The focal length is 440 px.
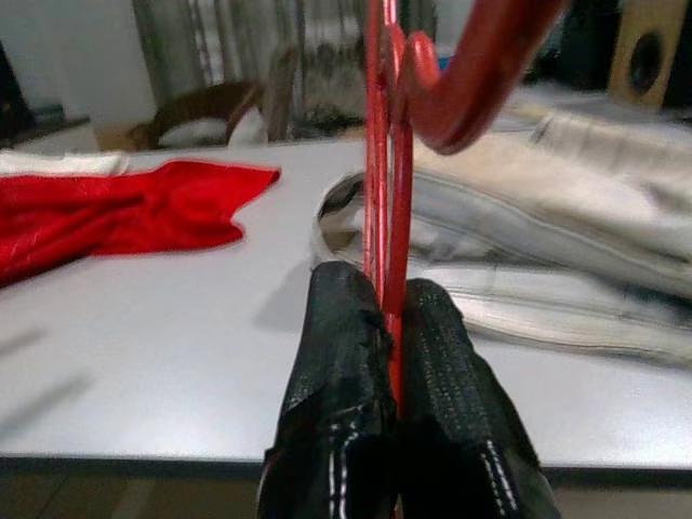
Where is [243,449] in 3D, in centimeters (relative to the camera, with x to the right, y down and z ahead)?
(-5.1, 9.8, 22.6)

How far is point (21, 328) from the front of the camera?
339 mm

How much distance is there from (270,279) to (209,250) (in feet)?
0.323

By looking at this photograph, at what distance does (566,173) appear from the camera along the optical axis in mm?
417

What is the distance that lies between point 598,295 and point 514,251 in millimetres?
61

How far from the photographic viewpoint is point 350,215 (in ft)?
1.089

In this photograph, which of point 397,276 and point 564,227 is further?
point 564,227

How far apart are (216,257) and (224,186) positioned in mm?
178

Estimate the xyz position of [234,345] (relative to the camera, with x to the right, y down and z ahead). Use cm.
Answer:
(-7.3, 5.9, 29.8)

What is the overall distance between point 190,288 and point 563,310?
11.23 inches

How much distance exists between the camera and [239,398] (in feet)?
0.837

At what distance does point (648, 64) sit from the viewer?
834 mm

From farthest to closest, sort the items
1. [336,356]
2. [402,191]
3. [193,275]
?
[193,275] > [402,191] > [336,356]

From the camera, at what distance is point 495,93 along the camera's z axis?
0.177ft

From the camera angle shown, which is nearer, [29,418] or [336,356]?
[336,356]

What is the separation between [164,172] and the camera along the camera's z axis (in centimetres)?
57.2

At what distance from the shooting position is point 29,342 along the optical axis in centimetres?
32.3

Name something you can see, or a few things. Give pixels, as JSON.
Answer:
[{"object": "red hanger", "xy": [387, 195]}]
